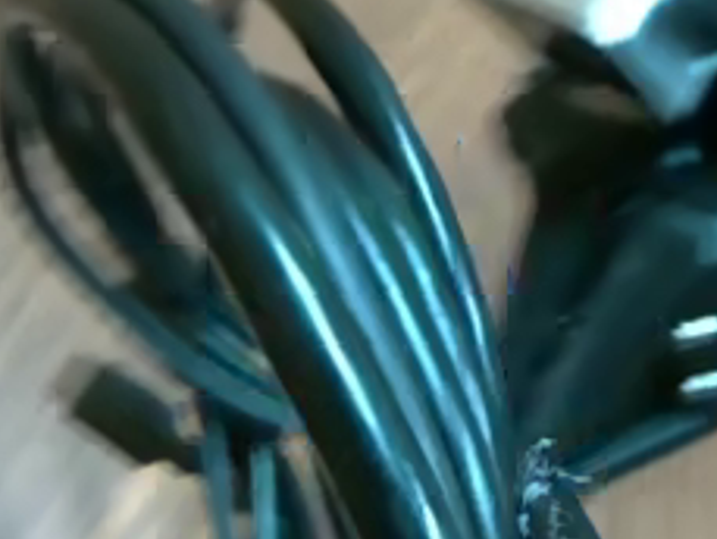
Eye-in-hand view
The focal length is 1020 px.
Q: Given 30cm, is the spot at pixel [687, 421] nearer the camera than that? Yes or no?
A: Yes.
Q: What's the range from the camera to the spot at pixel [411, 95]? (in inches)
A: Maybe 19.5in.
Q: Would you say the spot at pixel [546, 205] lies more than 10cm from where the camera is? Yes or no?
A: Yes.
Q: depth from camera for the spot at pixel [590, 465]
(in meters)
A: Close to 0.218m.
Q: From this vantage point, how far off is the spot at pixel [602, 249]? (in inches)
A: 8.2in.
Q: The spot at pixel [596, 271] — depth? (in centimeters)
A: About 20.8cm.
